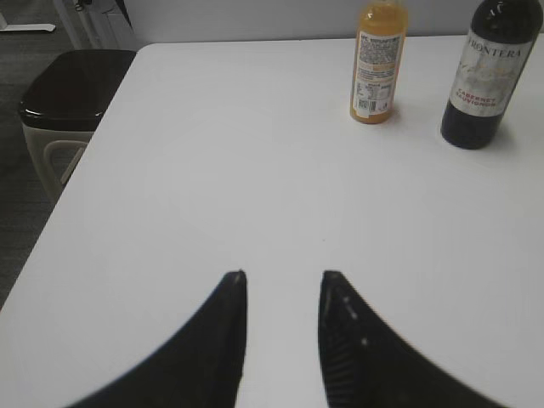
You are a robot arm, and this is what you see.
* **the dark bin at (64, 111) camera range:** 76.5cm
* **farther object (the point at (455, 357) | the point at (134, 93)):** The point at (134, 93)
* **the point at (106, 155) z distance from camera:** 44.9cm
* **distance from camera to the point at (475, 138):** 41.8cm
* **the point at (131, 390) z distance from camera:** 6.5cm
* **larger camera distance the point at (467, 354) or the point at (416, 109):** The point at (416, 109)
